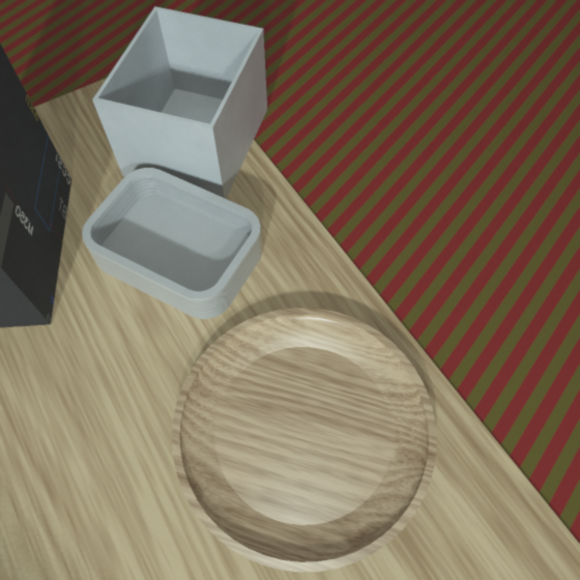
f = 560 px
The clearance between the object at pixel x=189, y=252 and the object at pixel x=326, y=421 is 1.6 cm.
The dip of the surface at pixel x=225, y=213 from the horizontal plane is 90°.
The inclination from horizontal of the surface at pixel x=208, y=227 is 0°.
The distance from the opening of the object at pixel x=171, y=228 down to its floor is 2.0 cm.
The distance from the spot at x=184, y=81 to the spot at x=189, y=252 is 14.3 cm.
